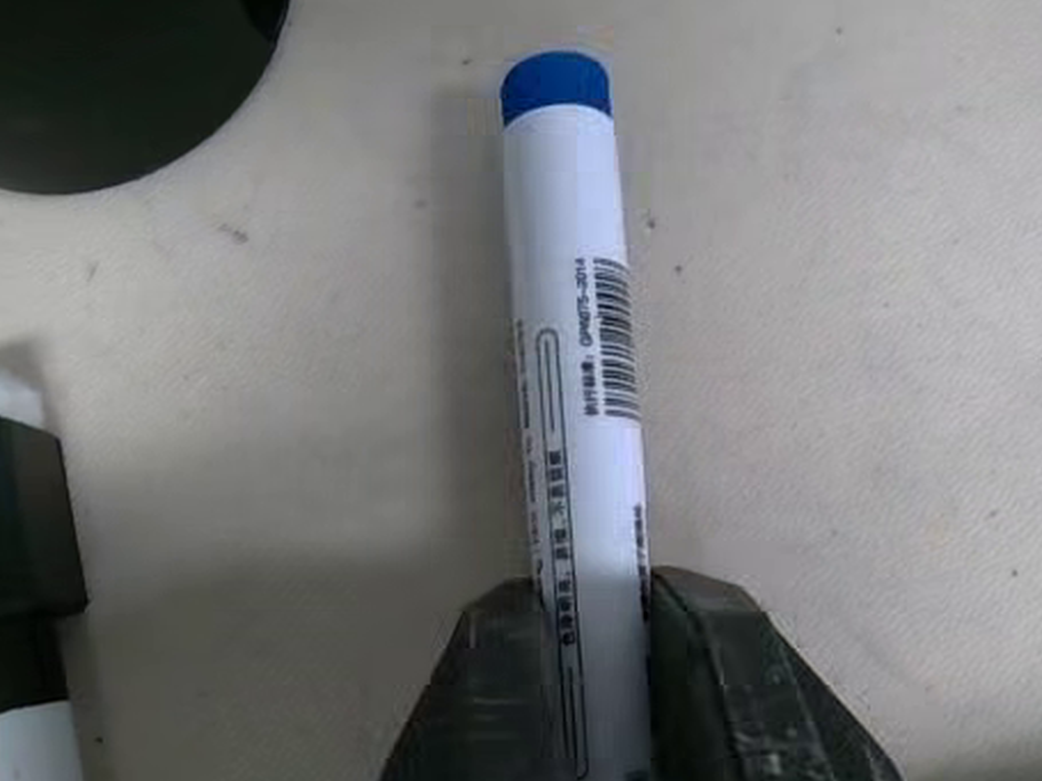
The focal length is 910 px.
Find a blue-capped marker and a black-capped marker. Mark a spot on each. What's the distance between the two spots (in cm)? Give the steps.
Blue-capped marker: at (571, 342), depth ≈ 9.8 cm
Black-capped marker: at (8, 642), depth ≈ 10.8 cm
Difference in the image plane ≈ 7.5 cm
Depth difference = 10.8 − 9.8 = 1.0 cm
Straight-line distance = √(difference in the image plane² + depth difference²) = √(7.5² + 1.0²) = 7.6 cm
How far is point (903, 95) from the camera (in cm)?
12.3
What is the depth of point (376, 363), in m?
0.121
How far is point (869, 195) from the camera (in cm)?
12.1
